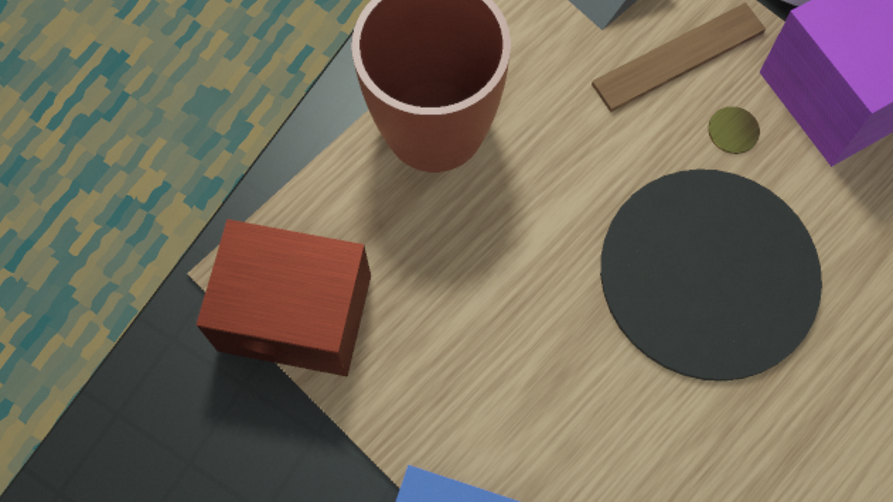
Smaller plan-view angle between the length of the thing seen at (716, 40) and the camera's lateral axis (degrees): 29
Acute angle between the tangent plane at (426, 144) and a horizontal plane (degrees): 84
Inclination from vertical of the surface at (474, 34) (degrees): 5
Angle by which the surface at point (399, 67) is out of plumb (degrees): 9
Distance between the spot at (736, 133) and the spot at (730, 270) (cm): 7.2
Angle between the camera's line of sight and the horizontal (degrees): 71
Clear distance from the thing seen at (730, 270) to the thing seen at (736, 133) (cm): 1.2
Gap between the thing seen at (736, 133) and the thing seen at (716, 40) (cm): 2.6
